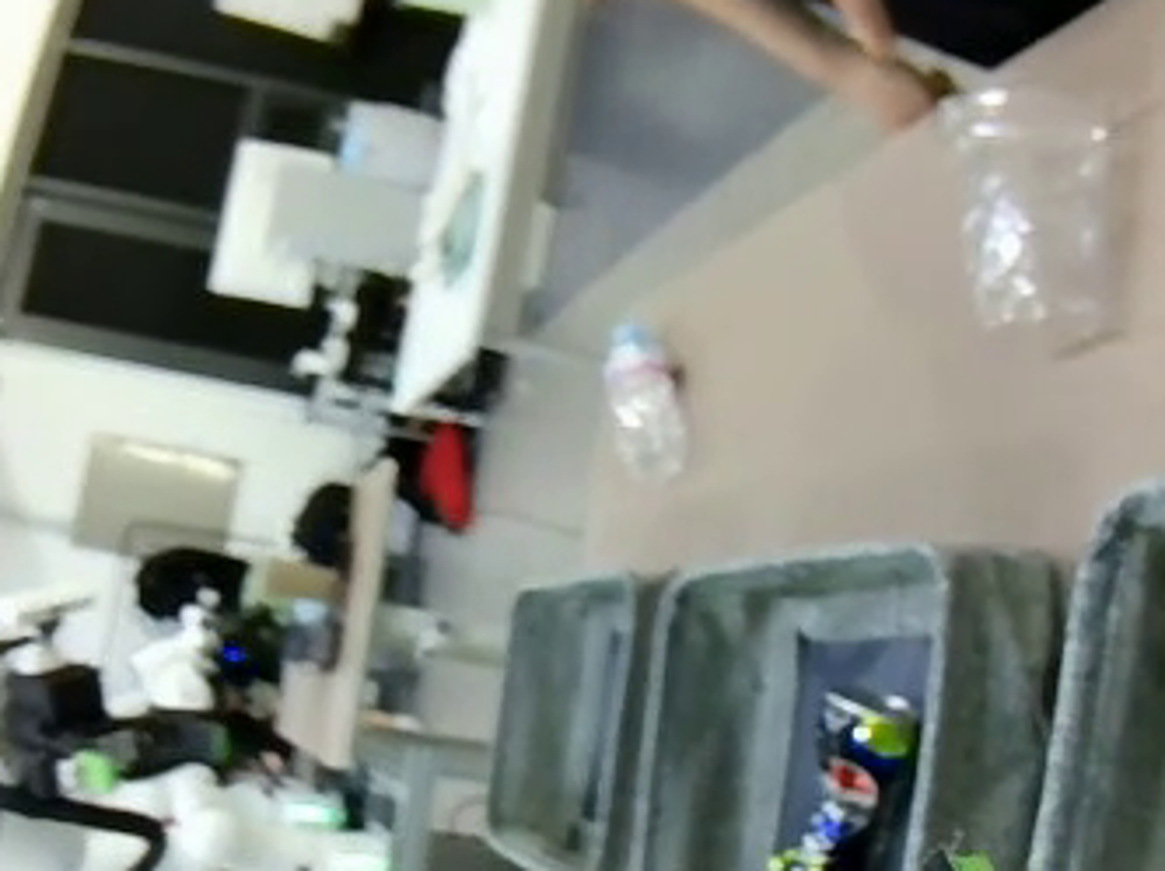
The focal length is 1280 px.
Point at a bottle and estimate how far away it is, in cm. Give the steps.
Pixel: (638, 376)
Endpoints: (630, 326), (658, 481)
Size in pixels = √((658 - 630)² + (481 - 326)²) = 158 px
Real size ≈ 13.5 cm
Distance = focal length × real size / size in pixels = 1280 × 13.5 / 158 = 109.4 cm
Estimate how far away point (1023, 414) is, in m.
0.595
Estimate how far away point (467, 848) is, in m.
2.607
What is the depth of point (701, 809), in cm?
76.8
